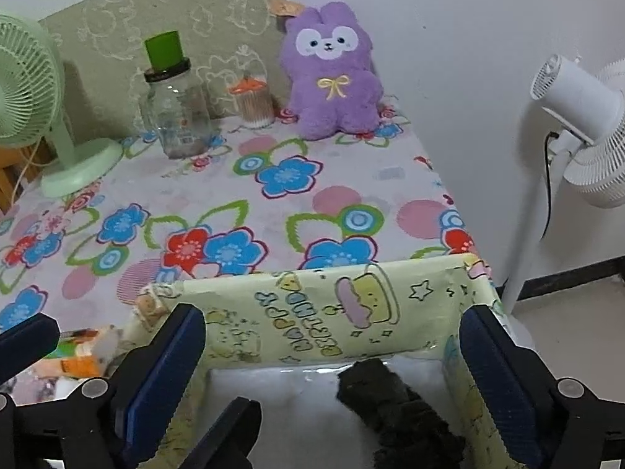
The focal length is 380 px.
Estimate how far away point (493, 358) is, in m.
0.088
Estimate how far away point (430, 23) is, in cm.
58.4
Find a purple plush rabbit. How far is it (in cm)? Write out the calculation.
Position in the image: (326, 56)
Edge pixels: (290, 77), (371, 63)
Span in the image = √((371 - 290)² + (77 - 63)²) = 82 px
True span ≈ 11.9 cm
Distance = focal length · true span / span in the image = 380 · 11.9 / 82 = 55.1 cm
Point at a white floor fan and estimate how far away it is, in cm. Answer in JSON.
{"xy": [621, 117], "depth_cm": 47.7}
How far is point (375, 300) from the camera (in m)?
0.205
